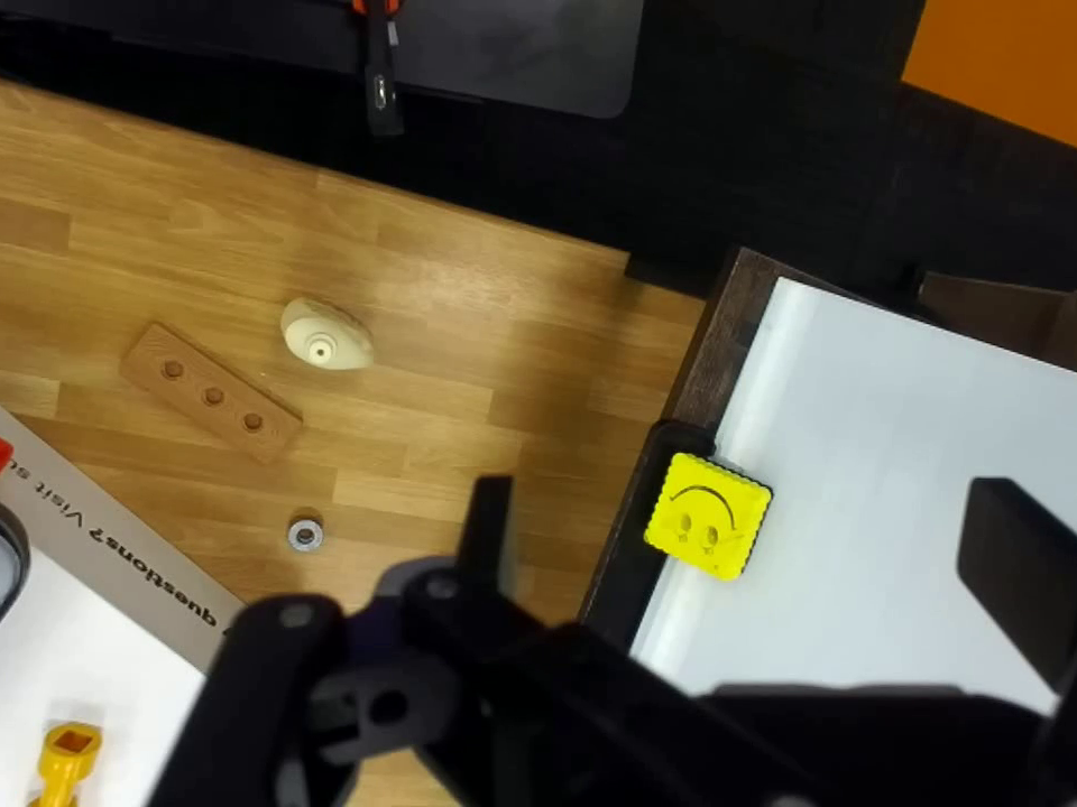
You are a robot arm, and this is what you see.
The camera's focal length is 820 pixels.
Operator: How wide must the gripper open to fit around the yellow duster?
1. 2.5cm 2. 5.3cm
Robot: 2
